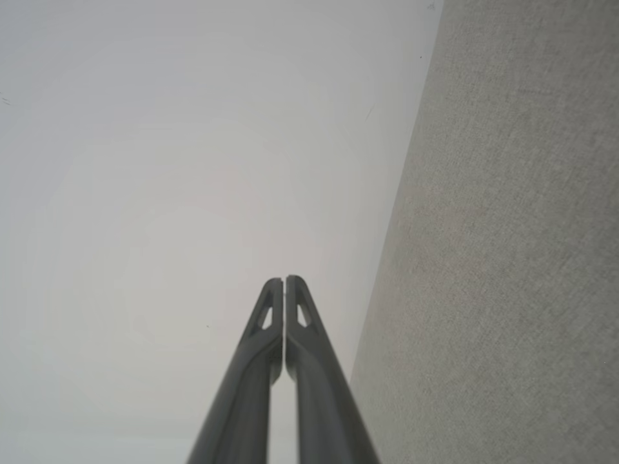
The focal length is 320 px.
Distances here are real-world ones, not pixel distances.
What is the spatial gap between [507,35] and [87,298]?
2.693 ft

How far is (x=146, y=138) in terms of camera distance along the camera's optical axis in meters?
0.53

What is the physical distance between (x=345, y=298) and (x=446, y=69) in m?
0.52

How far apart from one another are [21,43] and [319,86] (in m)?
0.48

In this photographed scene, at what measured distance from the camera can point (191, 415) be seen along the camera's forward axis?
88.4cm

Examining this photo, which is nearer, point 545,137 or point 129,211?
point 545,137

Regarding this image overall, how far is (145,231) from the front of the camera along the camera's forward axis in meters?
0.61

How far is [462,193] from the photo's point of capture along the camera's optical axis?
252 millimetres

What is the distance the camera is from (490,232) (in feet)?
0.71

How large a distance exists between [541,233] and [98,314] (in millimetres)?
818

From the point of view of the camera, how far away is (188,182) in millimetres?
573

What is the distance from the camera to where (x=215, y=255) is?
651 mm

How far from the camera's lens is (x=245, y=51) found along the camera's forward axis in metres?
0.49

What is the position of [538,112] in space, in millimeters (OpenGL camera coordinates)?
(126, 66, -184)

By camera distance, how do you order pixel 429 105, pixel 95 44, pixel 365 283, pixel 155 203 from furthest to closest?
pixel 365 283, pixel 155 203, pixel 95 44, pixel 429 105

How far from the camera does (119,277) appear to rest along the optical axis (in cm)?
65.0

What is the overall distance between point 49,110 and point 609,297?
27.68 inches

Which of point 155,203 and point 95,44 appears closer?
point 95,44

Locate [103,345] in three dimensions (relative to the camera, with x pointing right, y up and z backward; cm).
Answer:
(-50.5, -28.0, -73.4)

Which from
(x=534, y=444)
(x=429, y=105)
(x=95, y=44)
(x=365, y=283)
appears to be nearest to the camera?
(x=534, y=444)

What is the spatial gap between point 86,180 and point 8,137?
5.76 inches

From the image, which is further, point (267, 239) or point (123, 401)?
point (123, 401)

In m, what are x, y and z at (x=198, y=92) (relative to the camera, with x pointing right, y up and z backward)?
(-0.183, 0.231, -0.507)
